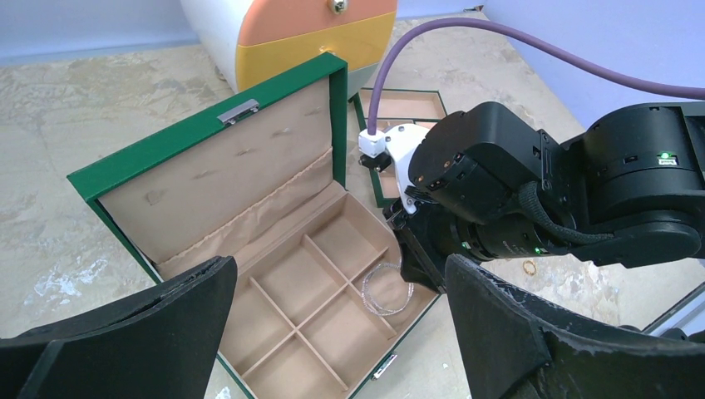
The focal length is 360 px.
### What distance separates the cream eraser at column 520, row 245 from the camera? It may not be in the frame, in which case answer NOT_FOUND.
NOT_FOUND

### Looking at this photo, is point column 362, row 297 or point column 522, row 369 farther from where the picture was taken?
Point column 362, row 297

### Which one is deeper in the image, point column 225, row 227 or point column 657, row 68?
Point column 657, row 68

